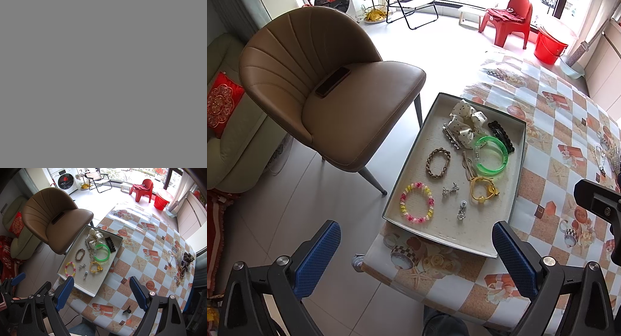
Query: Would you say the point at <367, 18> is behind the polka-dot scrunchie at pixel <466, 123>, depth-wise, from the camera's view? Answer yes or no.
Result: Yes.
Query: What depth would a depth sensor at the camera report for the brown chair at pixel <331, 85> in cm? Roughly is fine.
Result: Roughly 65 centimeters.
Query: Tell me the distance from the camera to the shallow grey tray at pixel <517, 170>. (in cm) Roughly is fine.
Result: Roughly 33 centimeters.
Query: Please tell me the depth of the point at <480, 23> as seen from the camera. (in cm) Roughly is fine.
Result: Roughly 137 centimeters.
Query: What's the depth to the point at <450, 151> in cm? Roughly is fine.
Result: Roughly 36 centimeters.
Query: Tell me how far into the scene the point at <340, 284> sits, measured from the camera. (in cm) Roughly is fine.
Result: Roughly 78 centimeters.
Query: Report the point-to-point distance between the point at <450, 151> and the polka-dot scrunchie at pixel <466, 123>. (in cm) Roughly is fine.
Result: Roughly 7 centimeters.
